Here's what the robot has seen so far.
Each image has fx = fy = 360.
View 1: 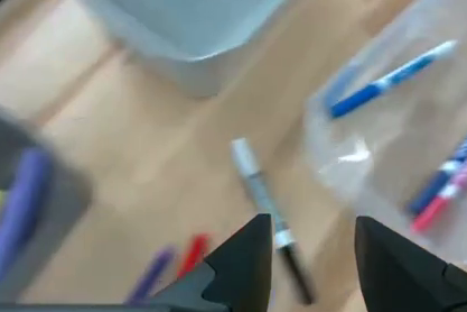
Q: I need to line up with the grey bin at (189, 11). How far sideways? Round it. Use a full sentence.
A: The TCP must translate sideways to align with the grey bin at (189, 11), by 4 inches left.
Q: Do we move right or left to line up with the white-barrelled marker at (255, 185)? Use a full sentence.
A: In the photo, the white-barrelled marker at (255, 185) is found to the left of the gripper.
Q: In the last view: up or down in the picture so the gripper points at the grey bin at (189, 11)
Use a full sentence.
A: To line up on the grey bin at (189, 11), the camera view shows the gripper should go up.
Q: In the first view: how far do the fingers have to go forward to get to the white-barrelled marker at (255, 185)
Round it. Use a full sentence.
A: Projected onto the approach axis, the distance from the fingertips to the white-barrelled marker at (255, 185) comes to 6 inches.
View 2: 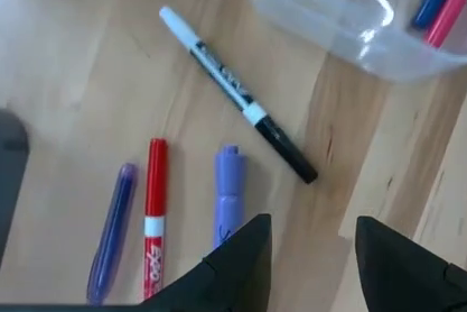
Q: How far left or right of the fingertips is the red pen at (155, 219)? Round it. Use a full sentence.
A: The left/right displacement of the red pen at (155, 219) relative to the tool tip is 4 inches left.
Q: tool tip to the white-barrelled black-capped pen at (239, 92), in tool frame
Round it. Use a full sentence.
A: I can touch the white-barrelled black-capped pen at (239, 92) with my fingertips by moving 2 inches left, 1 inch up and 5 inches forward.
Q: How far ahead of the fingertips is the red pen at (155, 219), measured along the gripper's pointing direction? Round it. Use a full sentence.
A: Only counting the approach direction, the red pen at (155, 219) is forward of the fingertip plane by 4 inches.
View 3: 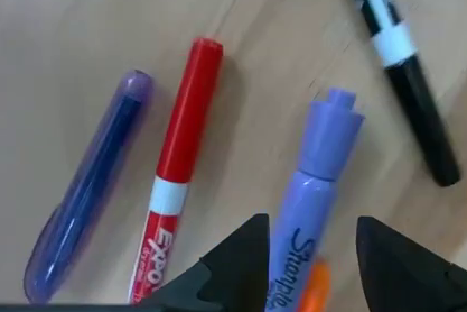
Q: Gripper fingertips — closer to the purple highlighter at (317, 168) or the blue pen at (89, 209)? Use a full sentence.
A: Of the blue pen at (89, 209) and the purple highlighter at (317, 168), the fingertips are closer to the purple highlighter.
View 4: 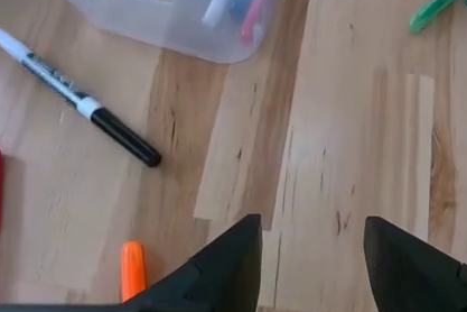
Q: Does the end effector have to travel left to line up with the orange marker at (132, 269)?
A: yes
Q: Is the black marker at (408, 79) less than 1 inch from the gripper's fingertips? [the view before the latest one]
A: no
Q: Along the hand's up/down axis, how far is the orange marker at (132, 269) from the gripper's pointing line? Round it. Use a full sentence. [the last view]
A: In tool coordinates, the vertical delta from the gripper's pointing axis to the orange marker at (132, 269) is 2 inches down.
